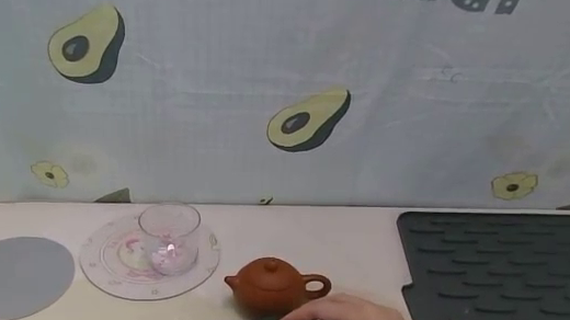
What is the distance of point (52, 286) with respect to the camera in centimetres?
56.7

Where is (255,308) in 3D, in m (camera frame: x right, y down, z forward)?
(-0.030, 0.176, 0.554)

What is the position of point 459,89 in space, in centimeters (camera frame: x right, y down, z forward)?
(18.9, -8.4, 67.2)

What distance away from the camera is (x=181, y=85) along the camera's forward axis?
1.992 feet

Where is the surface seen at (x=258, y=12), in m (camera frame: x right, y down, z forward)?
(-0.030, -0.166, 0.569)

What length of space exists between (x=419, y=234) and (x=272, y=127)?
0.250 metres

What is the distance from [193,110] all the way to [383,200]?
0.300 m

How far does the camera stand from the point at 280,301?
0.557m

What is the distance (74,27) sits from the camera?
555mm

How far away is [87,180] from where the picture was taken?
68.8cm

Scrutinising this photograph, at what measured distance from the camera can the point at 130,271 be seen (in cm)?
60.5

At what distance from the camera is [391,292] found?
0.629m

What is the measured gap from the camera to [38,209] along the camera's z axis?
675 mm

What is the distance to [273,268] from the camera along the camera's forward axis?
560 mm
